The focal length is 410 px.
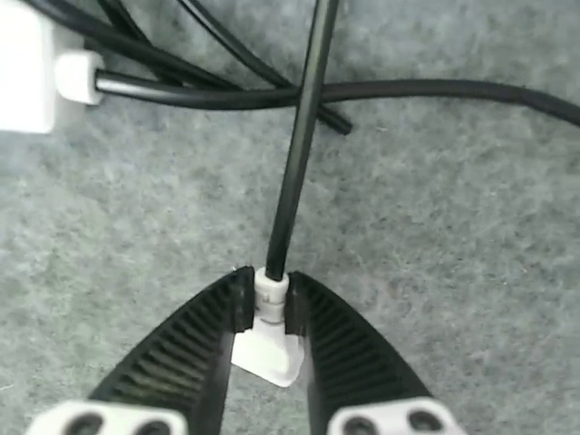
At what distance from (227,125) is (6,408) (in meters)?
0.139

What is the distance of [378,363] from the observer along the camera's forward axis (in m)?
0.090

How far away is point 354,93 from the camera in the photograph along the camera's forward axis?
0.101 metres

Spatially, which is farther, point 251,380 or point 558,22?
point 251,380

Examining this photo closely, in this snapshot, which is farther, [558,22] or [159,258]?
[159,258]

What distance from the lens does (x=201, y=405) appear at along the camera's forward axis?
7.9cm

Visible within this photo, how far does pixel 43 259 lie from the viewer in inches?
5.05

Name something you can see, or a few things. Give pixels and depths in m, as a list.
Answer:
- small white two-prong plug (267, 348): 0.130 m

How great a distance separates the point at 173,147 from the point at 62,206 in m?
0.039

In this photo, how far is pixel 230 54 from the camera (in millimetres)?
105

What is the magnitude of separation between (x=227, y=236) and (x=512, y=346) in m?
0.103

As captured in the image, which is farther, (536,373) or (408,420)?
(536,373)

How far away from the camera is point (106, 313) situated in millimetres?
136

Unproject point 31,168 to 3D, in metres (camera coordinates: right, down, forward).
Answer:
(-0.076, -0.014, 0.117)

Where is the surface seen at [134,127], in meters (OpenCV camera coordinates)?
(-0.045, -0.025, 0.113)

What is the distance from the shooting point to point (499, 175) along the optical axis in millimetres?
117

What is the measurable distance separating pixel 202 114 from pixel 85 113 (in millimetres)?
32

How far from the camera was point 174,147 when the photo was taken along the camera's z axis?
4.52 inches
